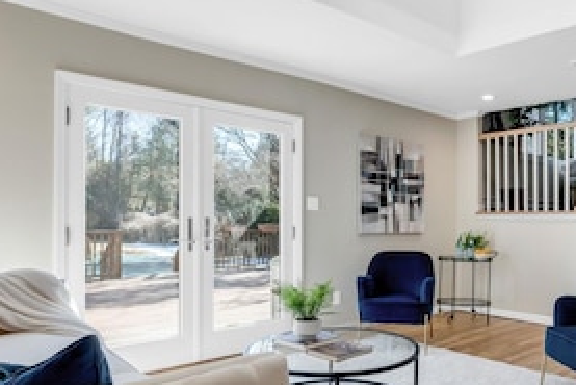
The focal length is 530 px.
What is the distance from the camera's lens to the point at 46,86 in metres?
3.58

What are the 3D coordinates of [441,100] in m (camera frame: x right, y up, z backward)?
(1.65, 0.95, -5.38)

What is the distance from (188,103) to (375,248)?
7.30ft

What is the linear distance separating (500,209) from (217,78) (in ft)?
11.3

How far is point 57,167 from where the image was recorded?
357 centimetres

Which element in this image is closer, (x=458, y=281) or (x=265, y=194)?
(x=265, y=194)

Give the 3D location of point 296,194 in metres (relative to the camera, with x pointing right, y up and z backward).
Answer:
(0.12, -0.03, -4.59)

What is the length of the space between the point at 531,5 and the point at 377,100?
2.05 metres

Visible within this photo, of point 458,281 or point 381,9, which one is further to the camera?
point 458,281

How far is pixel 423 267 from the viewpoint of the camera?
463 centimetres

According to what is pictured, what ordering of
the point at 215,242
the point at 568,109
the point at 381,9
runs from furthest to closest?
the point at 568,109 → the point at 215,242 → the point at 381,9

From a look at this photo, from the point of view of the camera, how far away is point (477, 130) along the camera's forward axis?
590cm

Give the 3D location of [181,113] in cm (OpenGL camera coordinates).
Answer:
(-69, 55, -406)

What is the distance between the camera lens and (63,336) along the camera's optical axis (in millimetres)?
2807

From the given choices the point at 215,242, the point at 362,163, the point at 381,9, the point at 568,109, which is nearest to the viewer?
the point at 381,9

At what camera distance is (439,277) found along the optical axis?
5.89m

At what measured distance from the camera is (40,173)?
11.5ft

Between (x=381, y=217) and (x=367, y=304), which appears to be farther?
(x=381, y=217)

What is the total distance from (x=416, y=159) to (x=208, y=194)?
248 cm

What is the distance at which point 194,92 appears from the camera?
13.5 ft

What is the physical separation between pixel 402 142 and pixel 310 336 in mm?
3108

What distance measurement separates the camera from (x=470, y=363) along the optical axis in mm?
3609

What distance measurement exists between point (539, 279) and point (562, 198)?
931 millimetres
